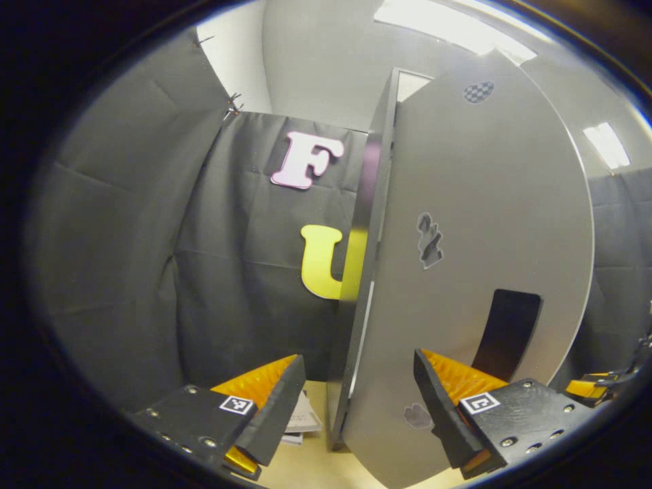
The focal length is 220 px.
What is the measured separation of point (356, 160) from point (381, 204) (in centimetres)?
84.1

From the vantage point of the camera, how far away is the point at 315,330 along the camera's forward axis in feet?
2.897

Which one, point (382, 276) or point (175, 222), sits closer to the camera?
point (382, 276)

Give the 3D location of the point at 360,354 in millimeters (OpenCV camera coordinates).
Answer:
(47, 189, 285)

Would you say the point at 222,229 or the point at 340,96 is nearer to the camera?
the point at 222,229

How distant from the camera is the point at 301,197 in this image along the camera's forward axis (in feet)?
3.126

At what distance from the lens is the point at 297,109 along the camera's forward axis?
2.296 metres

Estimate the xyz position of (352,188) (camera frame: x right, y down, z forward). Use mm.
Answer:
(123, -304, 998)

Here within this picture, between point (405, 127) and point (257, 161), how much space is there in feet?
2.734

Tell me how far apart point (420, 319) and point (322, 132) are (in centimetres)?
112.9

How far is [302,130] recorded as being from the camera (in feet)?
3.274

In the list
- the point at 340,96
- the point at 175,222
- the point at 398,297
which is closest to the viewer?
the point at 398,297

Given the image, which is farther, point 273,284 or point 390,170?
point 273,284

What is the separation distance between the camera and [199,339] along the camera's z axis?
0.791 meters

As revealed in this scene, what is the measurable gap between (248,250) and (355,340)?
0.715m

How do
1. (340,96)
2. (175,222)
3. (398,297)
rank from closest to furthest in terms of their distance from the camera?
(398,297) → (175,222) → (340,96)

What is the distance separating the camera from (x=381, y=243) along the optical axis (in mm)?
299

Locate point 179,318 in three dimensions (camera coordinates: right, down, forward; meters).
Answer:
(-0.697, 0.378, 0.787)

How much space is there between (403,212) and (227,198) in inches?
33.83

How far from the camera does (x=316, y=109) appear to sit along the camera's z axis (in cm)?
225.1

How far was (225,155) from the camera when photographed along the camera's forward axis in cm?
92.1

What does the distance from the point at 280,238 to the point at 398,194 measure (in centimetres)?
70.2

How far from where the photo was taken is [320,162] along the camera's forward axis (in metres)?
0.985
